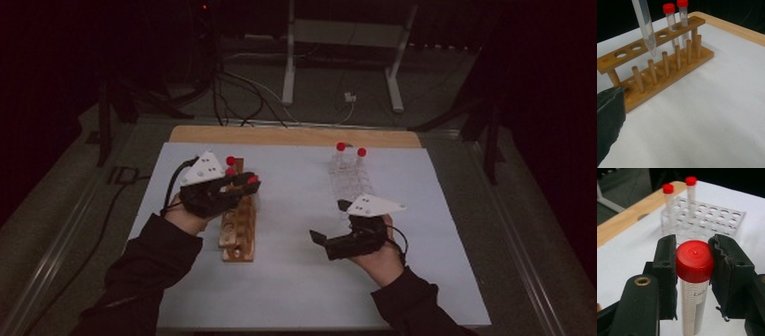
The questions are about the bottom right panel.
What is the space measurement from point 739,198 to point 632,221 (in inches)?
12.34

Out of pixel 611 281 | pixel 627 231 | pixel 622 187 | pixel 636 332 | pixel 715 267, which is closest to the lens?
pixel 636 332

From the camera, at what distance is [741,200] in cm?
55.3

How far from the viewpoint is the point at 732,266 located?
0.238ft

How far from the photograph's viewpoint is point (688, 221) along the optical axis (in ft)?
1.214

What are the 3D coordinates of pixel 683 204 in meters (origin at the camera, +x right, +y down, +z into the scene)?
(0.004, -0.102, 0.412)

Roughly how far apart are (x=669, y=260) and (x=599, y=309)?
0.202 m

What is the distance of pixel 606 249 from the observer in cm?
41.5

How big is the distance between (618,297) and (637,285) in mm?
286

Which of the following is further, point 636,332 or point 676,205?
point 676,205

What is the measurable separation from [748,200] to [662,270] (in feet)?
1.792

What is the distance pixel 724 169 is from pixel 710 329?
110.2 centimetres

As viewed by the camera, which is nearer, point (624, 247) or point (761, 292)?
point (761, 292)

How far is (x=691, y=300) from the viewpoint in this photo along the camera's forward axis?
0.104 meters

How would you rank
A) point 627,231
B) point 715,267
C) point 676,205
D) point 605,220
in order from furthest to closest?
point 605,220 → point 627,231 → point 676,205 → point 715,267

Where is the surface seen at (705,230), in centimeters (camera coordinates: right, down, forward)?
(4.5, -4.1, 36.0)

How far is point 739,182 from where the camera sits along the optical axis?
1138 millimetres

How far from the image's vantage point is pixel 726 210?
0.393m

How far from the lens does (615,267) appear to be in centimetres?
37.7

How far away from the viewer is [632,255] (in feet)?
1.319

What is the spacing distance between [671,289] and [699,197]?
0.529 metres

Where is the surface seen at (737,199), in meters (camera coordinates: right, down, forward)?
(0.163, -0.154, 0.559)

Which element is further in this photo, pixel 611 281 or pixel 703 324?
pixel 611 281
